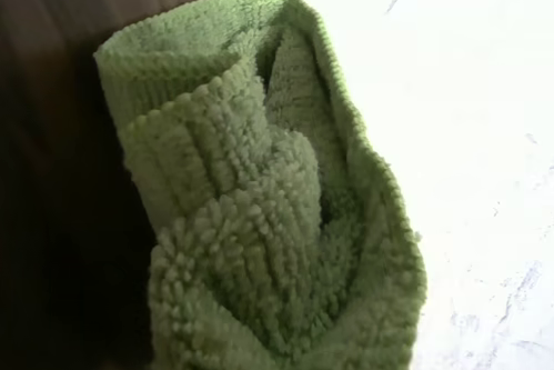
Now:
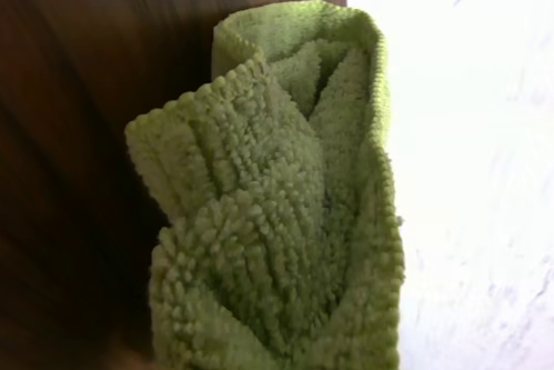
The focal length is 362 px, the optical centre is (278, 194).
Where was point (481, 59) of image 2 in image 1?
[419, 73]
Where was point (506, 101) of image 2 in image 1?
[450, 118]
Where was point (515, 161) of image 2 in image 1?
[465, 182]
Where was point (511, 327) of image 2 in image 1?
[477, 355]
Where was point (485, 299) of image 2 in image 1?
[449, 328]
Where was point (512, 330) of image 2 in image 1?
[479, 358]
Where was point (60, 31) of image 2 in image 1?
out of view
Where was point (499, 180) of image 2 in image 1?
[450, 203]
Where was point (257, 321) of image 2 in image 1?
on the gripper
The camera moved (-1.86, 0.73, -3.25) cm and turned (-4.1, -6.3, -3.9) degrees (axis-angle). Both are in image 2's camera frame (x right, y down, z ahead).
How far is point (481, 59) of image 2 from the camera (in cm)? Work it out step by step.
Same point in image 1: (419, 73)
Lens distortion: small
Without the rotation = (419, 73) rotated by (4.1, 6.3, 3.9) degrees = (481, 48)
Parallax in y = 48 − 59 = -11 px
Pixels from centre = 48 − 194 = -146 px
Depth = (focal length × move down − pixels from centre × move ahead) / parallax = (362 × 0.73 − (-146) × (-3.25)) / (-11) = (264.26 − 474.5) / (-11) = -210.24 / (-11) = 19.1 cm
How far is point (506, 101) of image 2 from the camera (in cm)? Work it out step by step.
Same point in image 1: (450, 118)
Lens distortion: small
Without the rotation = (450, 118) rotated by (4.1, 6.3, 3.9) degrees = (512, 99)
Parallax in x = 512 − 506 = 6 px, too small to triangulate
Estimated depth ≈ 20.9 cm
